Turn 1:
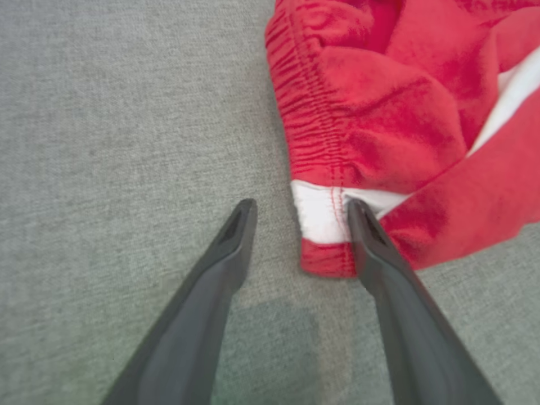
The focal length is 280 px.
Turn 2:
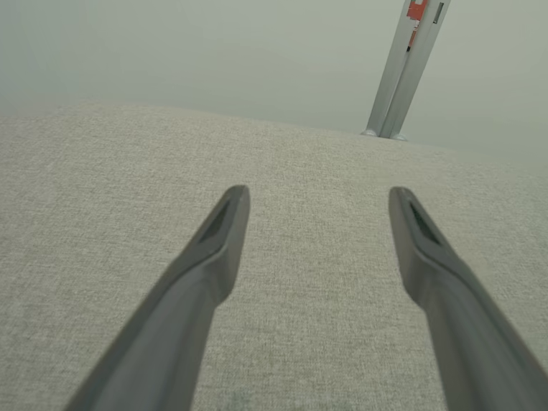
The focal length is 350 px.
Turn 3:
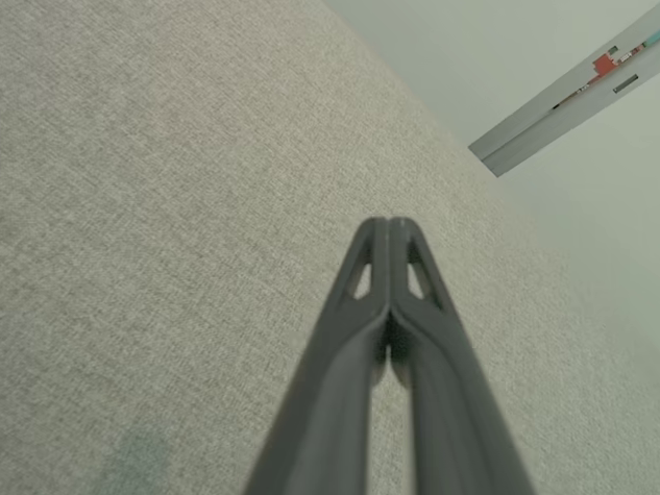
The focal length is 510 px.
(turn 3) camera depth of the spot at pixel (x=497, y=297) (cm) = 32.2
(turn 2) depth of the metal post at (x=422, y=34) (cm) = 59.2
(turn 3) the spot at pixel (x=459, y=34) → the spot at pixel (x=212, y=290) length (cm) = 61.2
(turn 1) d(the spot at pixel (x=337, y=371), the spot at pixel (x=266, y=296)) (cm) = 3.3
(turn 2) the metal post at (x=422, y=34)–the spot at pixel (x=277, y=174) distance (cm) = 48.6
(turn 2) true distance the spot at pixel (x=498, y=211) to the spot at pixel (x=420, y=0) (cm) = 44.7
